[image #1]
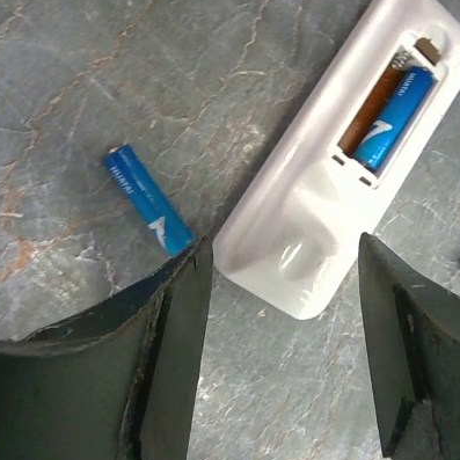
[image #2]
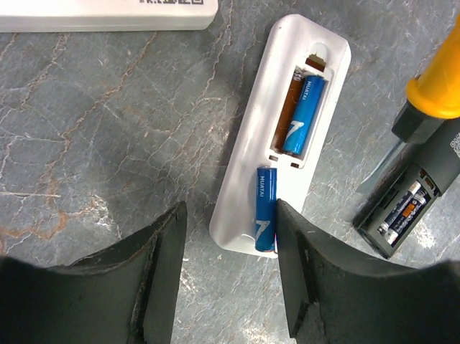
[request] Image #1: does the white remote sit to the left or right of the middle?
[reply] right
